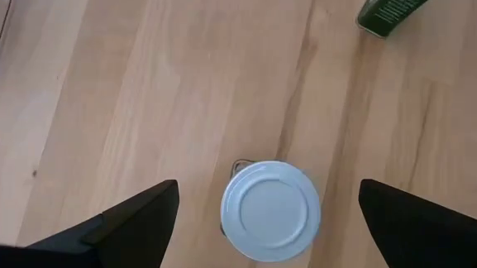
[request] Any idea how wide the jar at (272,211) is, in centimeters? No need to be exact. Digits only.
[reply] 4
[request] Camera-to-jar at (272,211) range, in centimeters? No need to be exact. Digits only.
[reply] 12
[request] How far is it from the jar at (272,211) over to the table at (100,121), in centimeters? No need to be exact. Digits only.
[reply] 17
